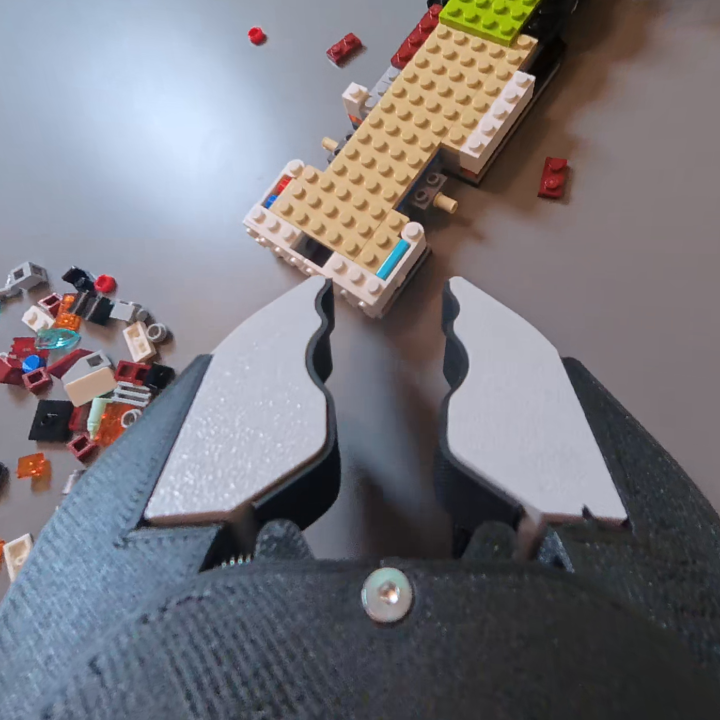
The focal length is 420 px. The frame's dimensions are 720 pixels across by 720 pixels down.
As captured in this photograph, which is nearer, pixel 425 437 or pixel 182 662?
pixel 182 662

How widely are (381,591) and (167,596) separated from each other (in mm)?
25

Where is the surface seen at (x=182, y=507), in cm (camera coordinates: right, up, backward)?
(-2.6, -2.1, -6.8)

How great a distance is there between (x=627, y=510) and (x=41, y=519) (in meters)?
0.202

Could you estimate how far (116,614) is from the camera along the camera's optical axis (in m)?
0.058

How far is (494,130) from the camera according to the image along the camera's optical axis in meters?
0.139

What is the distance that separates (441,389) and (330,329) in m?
0.048

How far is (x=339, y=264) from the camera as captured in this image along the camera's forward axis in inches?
5.63

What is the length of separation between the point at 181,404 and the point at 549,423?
0.070 m

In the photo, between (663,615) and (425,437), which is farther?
(425,437)

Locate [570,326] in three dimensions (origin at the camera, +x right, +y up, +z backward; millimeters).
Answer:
(75, 13, -140)

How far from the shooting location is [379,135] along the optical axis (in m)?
0.152

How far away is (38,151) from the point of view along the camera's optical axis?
0.221 metres

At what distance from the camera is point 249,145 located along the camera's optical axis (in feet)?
0.622

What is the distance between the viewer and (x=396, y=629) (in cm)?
5.1

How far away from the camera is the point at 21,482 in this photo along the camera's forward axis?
184mm

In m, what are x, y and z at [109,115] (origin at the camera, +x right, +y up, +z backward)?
(-0.130, 0.130, -0.215)

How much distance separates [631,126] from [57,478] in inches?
10.45

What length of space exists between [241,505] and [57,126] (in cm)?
25.7

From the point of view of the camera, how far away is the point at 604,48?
6.05 inches
